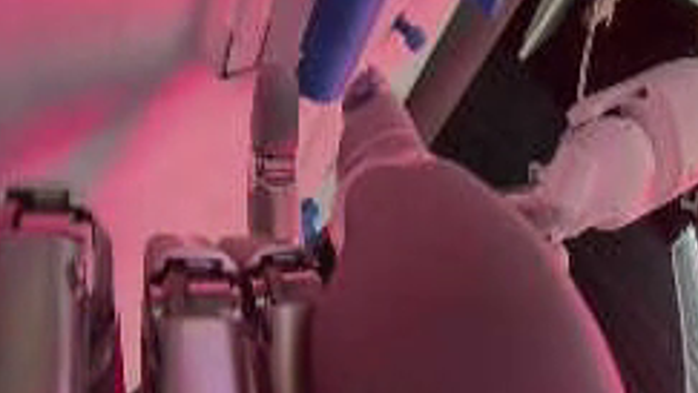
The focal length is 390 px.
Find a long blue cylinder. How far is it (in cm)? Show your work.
Pixel: (349, 4)
Opposite edges: (314, 0), (375, 26)
Size in pixels = √((375 - 314)² + (26 - 0)²) = 66 px
Real size ≈ 2.5 cm
Distance from the camera = focal length · real size / size in pixels = 390 · 2.5 / 66 = 14.8 cm
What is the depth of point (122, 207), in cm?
14.6
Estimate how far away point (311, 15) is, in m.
0.14
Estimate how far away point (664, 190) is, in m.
0.30
